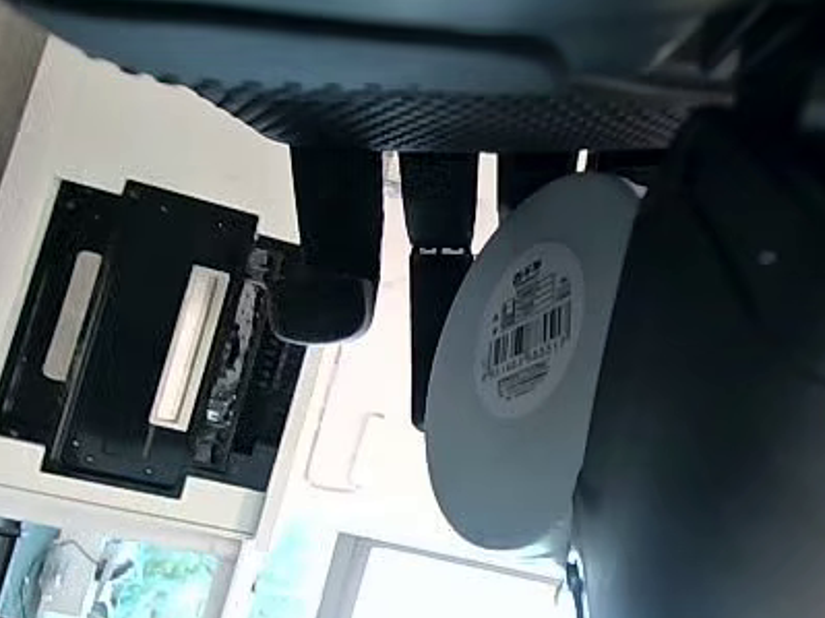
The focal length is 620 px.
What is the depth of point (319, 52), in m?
0.053
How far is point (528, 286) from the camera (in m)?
0.099
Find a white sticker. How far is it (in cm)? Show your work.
Position in the image: (536, 309)
Endpoints: (501, 415), (558, 245)
Size in the image = sqrt((558 - 501)**2 + (415 - 245)**2) = 179 px
Physical size ~ 2.8 cm
Depth = focal length * physical size / size in the image = 620 * 2.8 / 179 = 9.7 cm
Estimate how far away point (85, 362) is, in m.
1.104
